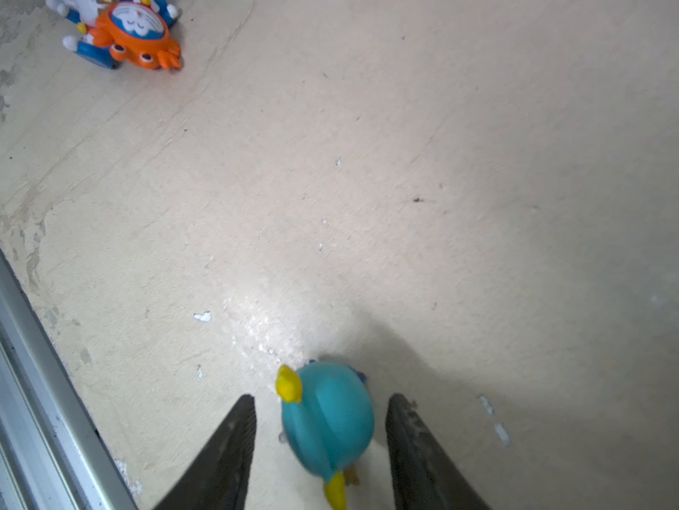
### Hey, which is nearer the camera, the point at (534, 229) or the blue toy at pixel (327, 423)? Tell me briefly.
Going with the blue toy at pixel (327, 423).

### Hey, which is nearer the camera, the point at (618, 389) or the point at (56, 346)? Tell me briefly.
Going with the point at (618, 389).

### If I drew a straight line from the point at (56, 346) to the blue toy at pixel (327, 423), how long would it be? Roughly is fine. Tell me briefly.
Just about 7 inches.

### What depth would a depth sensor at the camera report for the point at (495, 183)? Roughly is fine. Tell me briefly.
Somewhere near 5 inches.

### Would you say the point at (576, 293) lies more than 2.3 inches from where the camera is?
yes

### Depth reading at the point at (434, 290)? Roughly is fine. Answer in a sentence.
It's roughly 5 inches from the lens.

